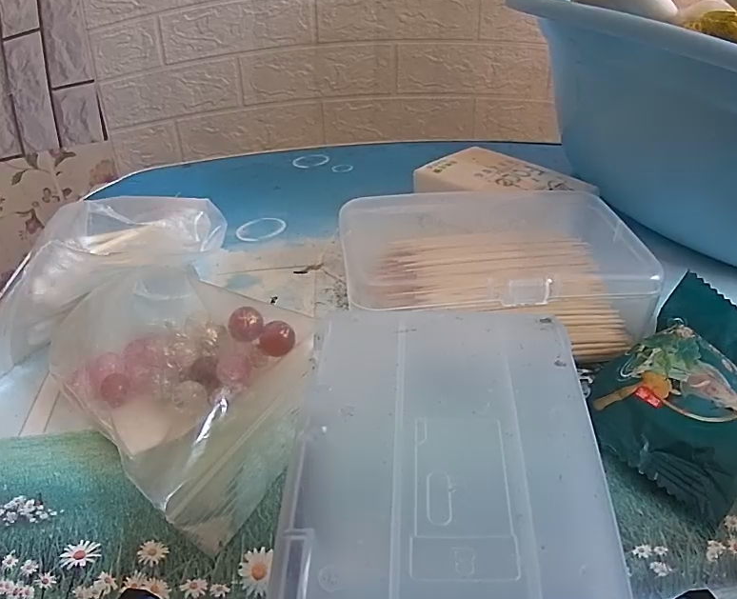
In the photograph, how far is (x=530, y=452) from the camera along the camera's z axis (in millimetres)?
100

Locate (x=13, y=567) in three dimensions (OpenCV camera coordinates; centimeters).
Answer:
(-9.2, 6.1, 11.6)

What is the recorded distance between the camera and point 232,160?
1.072 feet

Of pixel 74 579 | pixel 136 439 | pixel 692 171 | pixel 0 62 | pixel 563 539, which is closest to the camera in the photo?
pixel 563 539

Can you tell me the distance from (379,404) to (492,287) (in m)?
0.056

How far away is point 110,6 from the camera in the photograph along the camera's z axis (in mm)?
638

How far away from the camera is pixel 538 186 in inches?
8.70

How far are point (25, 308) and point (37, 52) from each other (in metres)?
0.704

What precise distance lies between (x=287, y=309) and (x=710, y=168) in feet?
0.525

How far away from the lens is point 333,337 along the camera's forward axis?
0.424 feet

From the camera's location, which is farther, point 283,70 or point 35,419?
point 283,70

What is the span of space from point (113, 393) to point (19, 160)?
0.790 metres

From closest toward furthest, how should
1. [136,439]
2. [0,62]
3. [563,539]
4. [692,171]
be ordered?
[563,539] < [136,439] < [692,171] < [0,62]

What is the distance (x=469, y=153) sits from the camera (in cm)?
24.9

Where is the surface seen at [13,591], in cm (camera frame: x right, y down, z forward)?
(-8.9, 6.5, 11.0)

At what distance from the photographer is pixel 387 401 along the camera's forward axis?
0.369 ft

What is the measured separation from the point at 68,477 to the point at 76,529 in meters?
0.019

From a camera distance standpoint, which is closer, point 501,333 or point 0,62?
point 501,333

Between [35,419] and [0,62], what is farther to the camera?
[0,62]

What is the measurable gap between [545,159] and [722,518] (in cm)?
23.0

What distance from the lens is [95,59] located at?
0.678 m

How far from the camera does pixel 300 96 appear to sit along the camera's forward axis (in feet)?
2.392

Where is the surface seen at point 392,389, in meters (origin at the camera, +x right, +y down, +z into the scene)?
(0.005, 0.018, 0.115)
